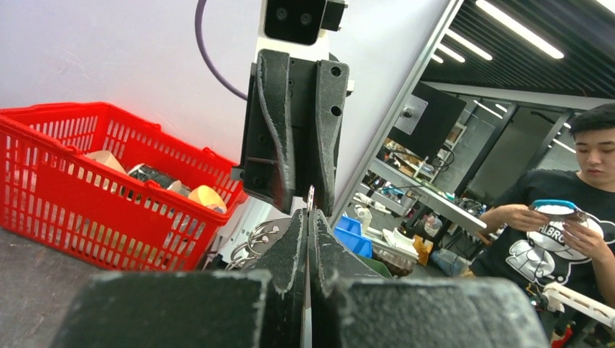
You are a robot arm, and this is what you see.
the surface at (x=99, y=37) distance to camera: 0.765 m
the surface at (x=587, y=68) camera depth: 3.396 m
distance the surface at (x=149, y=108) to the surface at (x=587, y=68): 4.411 m
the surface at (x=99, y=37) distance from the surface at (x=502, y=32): 4.162 m
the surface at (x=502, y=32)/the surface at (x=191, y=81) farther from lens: The surface at (x=502, y=32)
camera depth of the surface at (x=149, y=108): 0.827 m
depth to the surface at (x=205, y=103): 0.835 m
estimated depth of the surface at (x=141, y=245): 0.613 m
